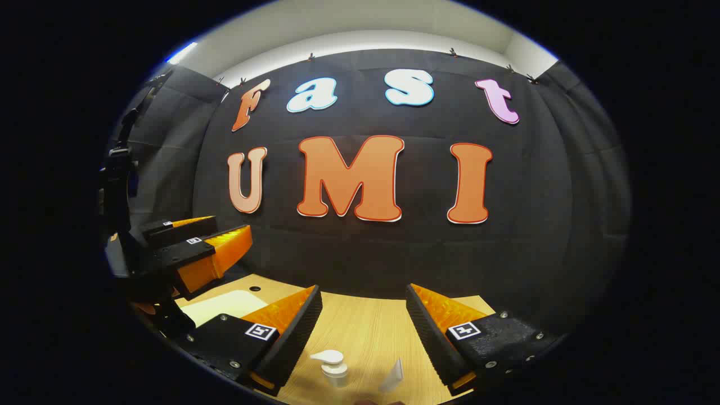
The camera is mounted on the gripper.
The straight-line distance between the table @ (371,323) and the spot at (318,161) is 650 millimetres.
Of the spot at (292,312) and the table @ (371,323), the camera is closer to the spot at (292,312).
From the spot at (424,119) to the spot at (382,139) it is 175 millimetres.
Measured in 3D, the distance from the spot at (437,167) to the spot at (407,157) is 105 millimetres.
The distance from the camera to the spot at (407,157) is 542 millimetres.
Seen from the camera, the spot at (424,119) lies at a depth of 525 millimetres.
